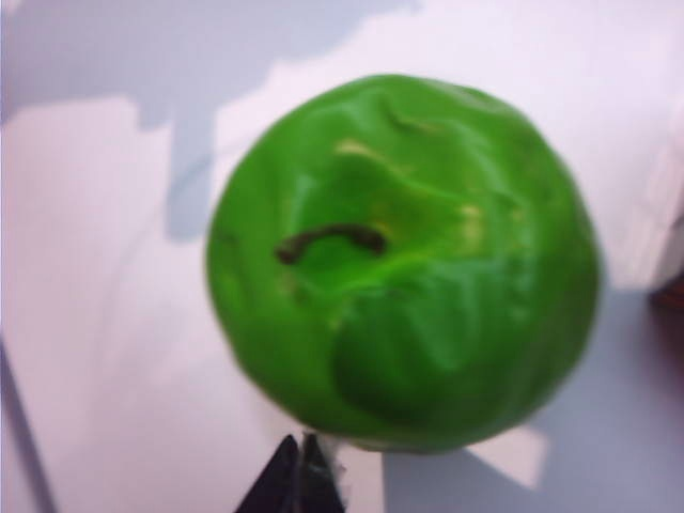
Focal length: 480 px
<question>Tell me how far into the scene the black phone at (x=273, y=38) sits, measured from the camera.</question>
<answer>The camera can't see the black phone from here.</answer>
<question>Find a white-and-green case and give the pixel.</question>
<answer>The camera can't see the white-and-green case from here.</answer>
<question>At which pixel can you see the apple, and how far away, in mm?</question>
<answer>(x=402, y=263), 77mm</answer>
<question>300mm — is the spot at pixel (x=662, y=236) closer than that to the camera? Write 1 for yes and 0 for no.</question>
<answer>1</answer>
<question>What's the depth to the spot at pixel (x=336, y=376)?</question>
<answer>74mm</answer>
